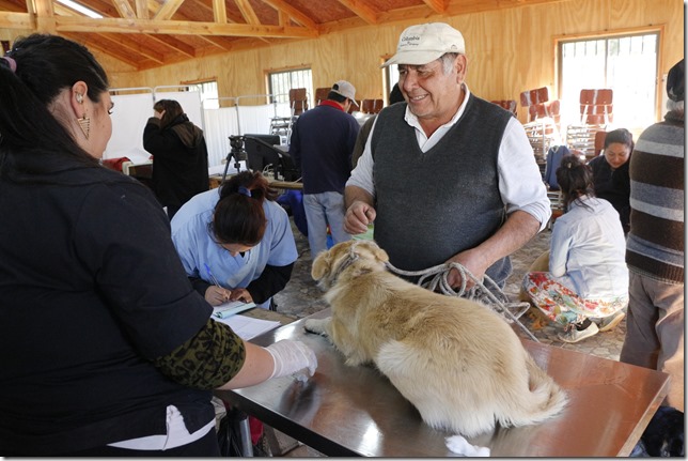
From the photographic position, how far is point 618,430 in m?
1.32

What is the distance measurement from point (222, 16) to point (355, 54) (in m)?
3.07

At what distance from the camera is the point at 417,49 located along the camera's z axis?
6.43 ft

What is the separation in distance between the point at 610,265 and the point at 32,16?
10185mm

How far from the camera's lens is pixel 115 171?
3.44ft

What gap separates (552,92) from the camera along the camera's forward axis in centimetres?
1030

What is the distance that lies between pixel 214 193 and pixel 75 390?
162 centimetres

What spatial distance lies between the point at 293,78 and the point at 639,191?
44.9 feet

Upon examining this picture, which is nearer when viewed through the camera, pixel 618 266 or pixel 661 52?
pixel 618 266

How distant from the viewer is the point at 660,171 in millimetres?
2074

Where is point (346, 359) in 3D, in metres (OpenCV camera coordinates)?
(0.01, 0.39, 1.69)

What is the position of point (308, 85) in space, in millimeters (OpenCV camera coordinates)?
(-930, -3776, 14625)

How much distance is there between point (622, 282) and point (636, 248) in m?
1.69

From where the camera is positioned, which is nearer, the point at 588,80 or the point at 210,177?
the point at 210,177

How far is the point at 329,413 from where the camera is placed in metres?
1.46

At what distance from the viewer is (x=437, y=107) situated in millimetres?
2033

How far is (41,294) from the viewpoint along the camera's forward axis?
101 cm

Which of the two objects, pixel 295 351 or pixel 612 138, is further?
pixel 612 138

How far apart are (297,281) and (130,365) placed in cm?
445

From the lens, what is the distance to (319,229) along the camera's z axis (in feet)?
17.7

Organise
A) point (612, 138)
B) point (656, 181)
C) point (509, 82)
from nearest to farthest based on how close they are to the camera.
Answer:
point (656, 181)
point (612, 138)
point (509, 82)

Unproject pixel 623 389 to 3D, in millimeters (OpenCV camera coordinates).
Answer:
(746, 425, 1503)

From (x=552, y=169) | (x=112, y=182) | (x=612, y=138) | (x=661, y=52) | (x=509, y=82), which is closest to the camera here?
(x=112, y=182)
